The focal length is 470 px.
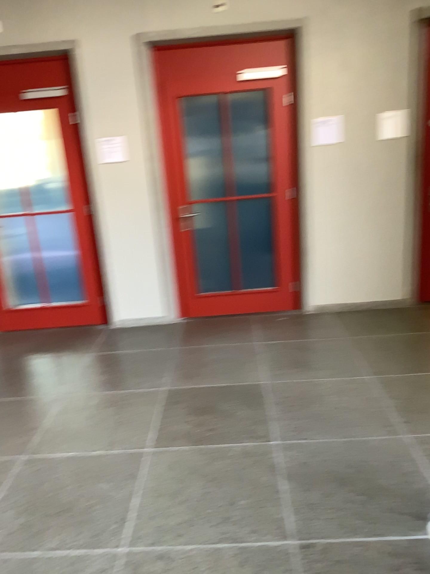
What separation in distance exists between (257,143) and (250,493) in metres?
2.95

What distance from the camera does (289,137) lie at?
13.5 feet

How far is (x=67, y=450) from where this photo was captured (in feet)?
8.62

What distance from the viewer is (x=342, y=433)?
2.60 metres

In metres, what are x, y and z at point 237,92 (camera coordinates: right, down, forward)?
(0.18, -1.64, 4.02)

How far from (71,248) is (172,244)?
1.00 meters

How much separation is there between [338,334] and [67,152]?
9.22 ft

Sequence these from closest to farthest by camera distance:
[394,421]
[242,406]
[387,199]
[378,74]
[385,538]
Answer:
[385,538], [394,421], [242,406], [378,74], [387,199]

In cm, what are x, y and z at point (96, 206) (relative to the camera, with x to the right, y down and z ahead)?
(-107, -71, 423)

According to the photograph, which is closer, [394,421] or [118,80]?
[394,421]

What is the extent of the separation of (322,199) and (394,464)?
249cm

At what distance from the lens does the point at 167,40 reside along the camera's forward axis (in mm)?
3838

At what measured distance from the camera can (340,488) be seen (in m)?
2.19

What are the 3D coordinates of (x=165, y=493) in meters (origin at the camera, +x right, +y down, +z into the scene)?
(-0.24, 0.98, 2.24)

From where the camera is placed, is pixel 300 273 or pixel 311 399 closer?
pixel 311 399

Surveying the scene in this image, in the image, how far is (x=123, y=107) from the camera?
3.98 meters

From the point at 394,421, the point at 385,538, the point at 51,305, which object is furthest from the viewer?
the point at 51,305

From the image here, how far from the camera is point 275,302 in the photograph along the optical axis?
451cm

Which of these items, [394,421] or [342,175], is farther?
[342,175]

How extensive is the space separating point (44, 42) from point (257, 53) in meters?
1.75

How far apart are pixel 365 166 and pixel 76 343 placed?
2963mm

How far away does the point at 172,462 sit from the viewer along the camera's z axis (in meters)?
2.46

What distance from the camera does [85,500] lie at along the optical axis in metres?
2.24
